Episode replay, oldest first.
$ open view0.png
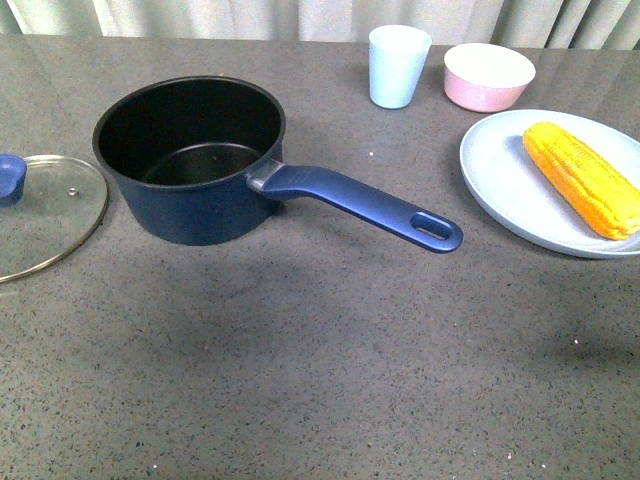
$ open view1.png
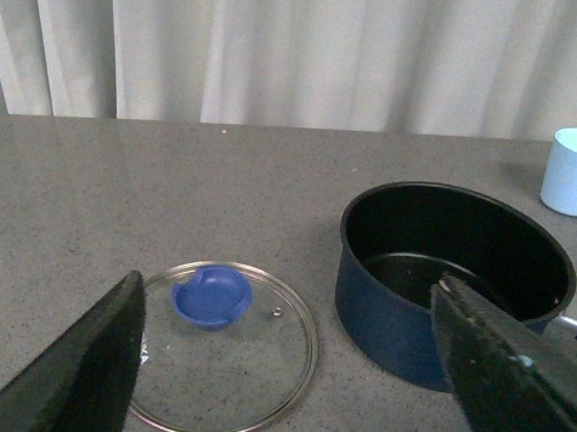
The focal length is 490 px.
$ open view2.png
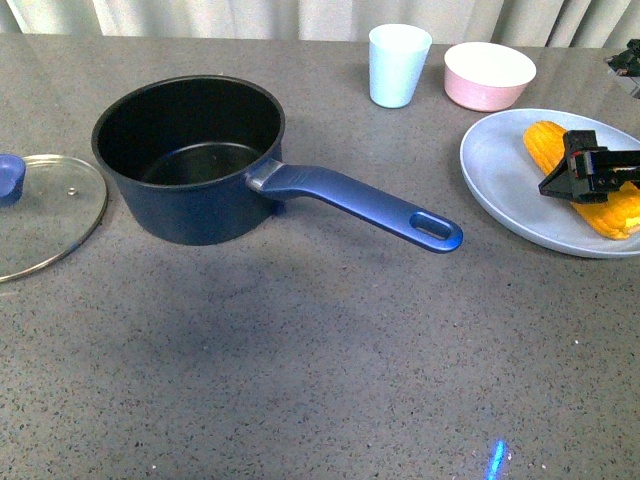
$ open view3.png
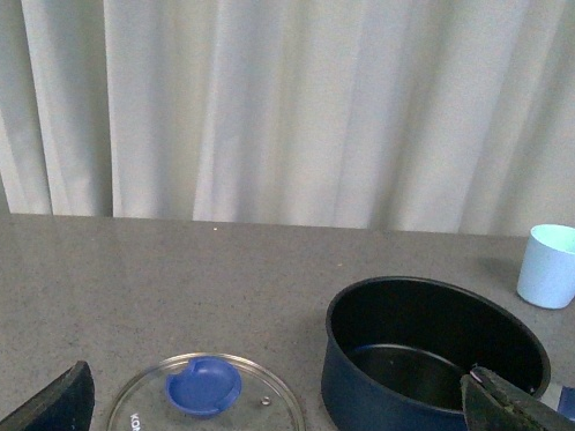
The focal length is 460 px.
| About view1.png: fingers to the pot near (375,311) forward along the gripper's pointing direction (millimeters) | 175 |
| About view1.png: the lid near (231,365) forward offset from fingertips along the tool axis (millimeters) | 173 |
